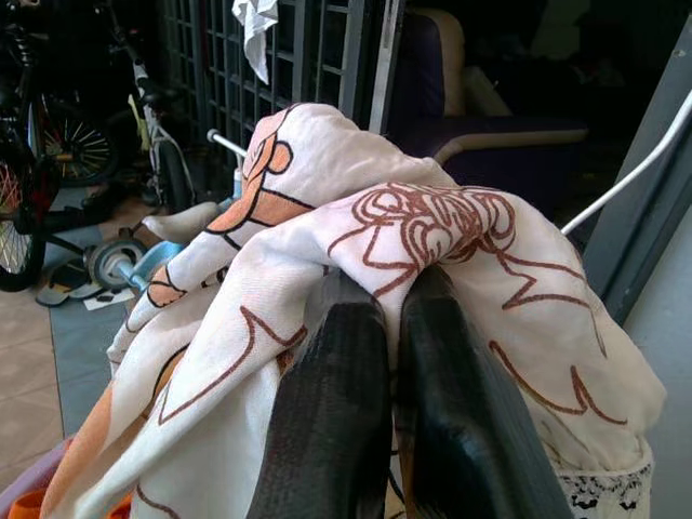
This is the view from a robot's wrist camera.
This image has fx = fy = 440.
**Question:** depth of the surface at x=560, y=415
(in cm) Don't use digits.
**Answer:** ten centimetres

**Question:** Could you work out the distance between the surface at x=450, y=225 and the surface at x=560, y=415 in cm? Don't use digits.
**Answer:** five centimetres

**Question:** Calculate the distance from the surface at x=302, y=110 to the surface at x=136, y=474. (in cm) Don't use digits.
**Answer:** ten centimetres

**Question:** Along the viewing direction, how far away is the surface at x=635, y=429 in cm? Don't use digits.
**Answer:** eleven centimetres

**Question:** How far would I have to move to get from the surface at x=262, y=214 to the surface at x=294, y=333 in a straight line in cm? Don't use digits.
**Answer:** four centimetres

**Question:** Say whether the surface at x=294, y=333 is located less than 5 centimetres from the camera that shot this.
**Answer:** no

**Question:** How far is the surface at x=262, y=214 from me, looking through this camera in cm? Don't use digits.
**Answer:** eleven centimetres

